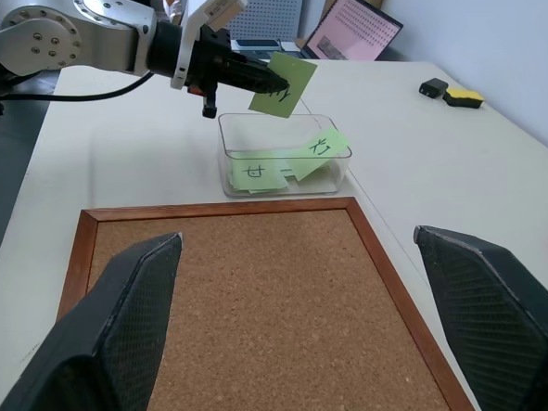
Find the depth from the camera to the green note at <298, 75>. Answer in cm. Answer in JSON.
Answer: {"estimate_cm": 39.0}
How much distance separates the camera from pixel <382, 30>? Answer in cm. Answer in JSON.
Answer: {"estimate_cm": 97.2}
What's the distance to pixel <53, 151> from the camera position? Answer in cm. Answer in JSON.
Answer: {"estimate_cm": 43.0}
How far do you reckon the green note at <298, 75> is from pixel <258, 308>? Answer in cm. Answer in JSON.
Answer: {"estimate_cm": 24.5}
